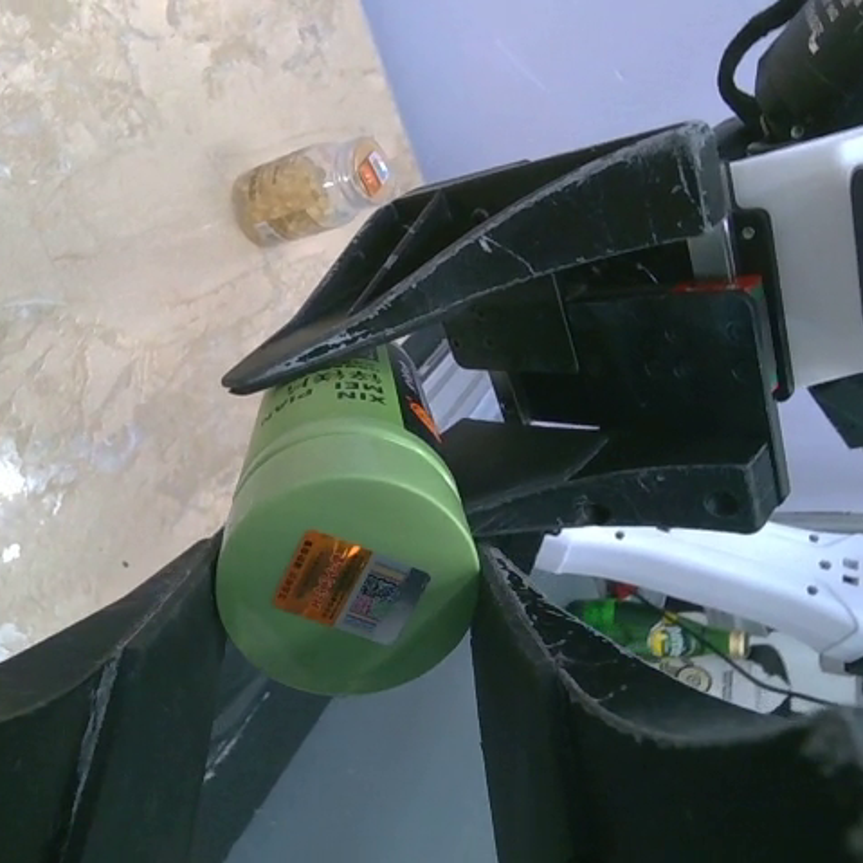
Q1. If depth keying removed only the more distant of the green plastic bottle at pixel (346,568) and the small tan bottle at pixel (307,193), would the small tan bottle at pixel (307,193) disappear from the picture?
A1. yes

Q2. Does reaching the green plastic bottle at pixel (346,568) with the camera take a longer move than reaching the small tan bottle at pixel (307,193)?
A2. no

